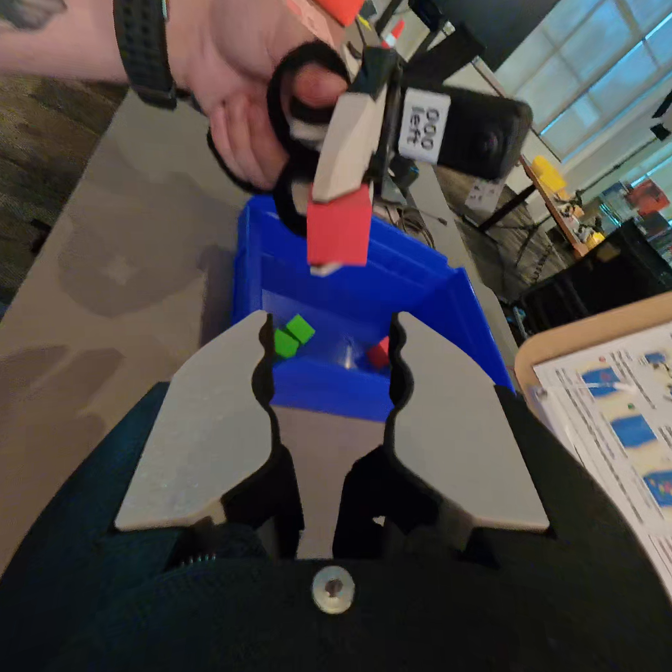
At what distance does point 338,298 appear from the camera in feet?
1.521

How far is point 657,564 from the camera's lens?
13.28 inches

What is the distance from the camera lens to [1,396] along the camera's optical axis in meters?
0.214

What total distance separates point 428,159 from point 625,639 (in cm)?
26.1

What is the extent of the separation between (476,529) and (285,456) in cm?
25.8

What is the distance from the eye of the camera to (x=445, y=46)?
2.037m

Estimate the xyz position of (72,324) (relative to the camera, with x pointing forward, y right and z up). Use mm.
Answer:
(258, -189, 8)

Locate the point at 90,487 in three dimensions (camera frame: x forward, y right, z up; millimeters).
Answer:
(66, -46, -28)

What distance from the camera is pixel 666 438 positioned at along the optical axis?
1.225 ft

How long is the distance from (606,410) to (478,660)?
1.502 ft

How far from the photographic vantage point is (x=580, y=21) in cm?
428.9

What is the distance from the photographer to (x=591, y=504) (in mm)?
65

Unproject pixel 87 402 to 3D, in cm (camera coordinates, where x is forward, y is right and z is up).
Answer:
(23.9, -16.5, -4.4)

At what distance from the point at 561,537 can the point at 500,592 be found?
0.019m

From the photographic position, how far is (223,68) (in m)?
0.217

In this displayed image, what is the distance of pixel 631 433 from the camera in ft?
1.263

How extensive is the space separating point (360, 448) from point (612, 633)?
1.049 ft

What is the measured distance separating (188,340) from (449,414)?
27.1cm
